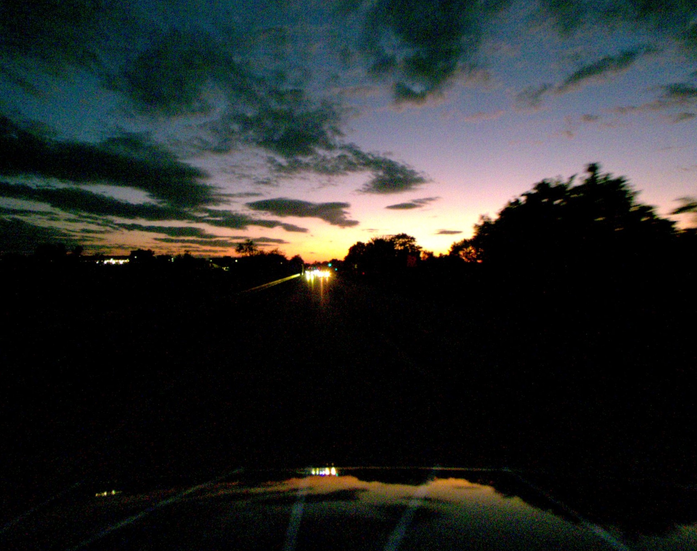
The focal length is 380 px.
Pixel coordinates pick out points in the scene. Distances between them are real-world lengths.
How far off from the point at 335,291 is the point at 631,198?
820 inches

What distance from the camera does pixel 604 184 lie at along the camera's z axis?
30325 millimetres

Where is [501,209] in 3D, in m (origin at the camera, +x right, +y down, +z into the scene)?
(16.72, -7.08, 43.48)

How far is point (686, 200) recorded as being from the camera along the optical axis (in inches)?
899

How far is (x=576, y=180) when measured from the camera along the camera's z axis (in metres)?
35.9

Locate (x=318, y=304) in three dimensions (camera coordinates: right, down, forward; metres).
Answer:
(-1.37, 1.40, 18.04)

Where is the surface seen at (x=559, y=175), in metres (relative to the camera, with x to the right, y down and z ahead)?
(19.21, -8.99, 36.75)

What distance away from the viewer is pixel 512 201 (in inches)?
1607

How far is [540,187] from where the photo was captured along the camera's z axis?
3560 centimetres

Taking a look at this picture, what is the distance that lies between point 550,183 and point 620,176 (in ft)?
21.9

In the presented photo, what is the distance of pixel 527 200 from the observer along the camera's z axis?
3742 cm

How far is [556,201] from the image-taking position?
36.8 m

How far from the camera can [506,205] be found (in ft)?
135

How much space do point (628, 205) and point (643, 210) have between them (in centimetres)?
219

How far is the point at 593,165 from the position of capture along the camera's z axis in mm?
29800
